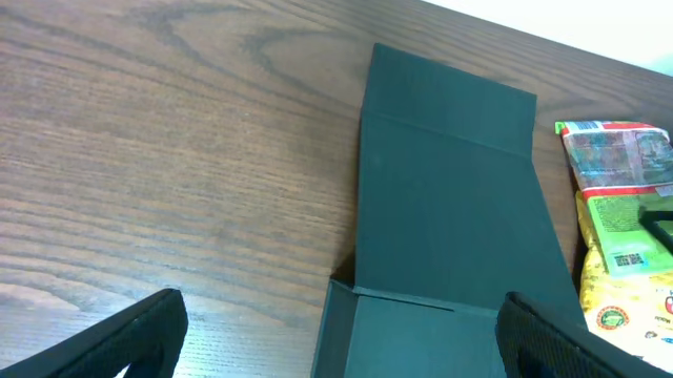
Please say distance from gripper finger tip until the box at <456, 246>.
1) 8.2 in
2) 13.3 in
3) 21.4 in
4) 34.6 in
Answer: 1)
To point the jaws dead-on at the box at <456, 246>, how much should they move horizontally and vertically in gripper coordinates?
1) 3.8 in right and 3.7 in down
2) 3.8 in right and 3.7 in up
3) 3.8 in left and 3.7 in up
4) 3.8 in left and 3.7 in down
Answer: 1)
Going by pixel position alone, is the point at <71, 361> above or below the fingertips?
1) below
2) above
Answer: 1)
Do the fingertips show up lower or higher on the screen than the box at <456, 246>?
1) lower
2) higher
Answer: 1)
